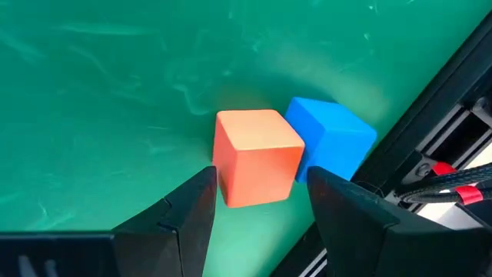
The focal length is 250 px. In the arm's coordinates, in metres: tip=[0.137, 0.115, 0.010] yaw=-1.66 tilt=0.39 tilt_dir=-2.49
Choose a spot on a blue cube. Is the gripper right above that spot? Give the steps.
Blue cube: pixel (339, 138)
Spot straight below the gripper: (268, 179)
Error right in the picture ~ 0.027 m
Error up in the picture ~ 0.021 m
Picture right, in the arm's axes = (cos(yaw), sin(yaw)) = (cos(-1.66), sin(-1.66)) = (-0.089, -0.996)
Picture up, in the arm's axes = (-sin(yaw), cos(yaw)) = (0.996, -0.089)
Move = error right * picture right + error up * picture up = 0.027 * (-0.089, -0.996) + 0.021 * (0.996, -0.089) = (0.019, -0.029) m
New position = tip + move = (0.137, 0.115) + (0.019, -0.029) = (0.156, 0.086) m
Length of the move = sqrt(0.019**2 + (-0.029)**2) = 0.035 m
Lined up (within 0.02 m)? 0.035 >= 0.02, so no
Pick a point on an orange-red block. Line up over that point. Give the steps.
Orange-red block: pixel (258, 145)
Spot straight below the gripper: (268, 179)
Error right in the picture ~ -0.006 m
Error up in the picture ~ 0.024 m
Picture right, in the arm's axes = (cos(yaw), sin(yaw)) = (cos(-1.66), sin(-1.66)) = (-0.089, -0.996)
Picture up, in the arm's axes = (-sin(yaw), cos(yaw)) = (0.996, -0.089)
Move = error right * picture right + error up * picture up = -0.006 * (-0.089, -0.996) + 0.024 * (0.996, -0.089) = (0.024, 0.004) m
New position = tip + move = (0.137, 0.115) + (0.024, 0.004) = (0.161, 0.119) m
Length of the move = sqrt(0.024**2 + 0.004**2) = 0.024 m
Lined up before the move (within 0.02 m)? 0.024 >= 0.02, so no
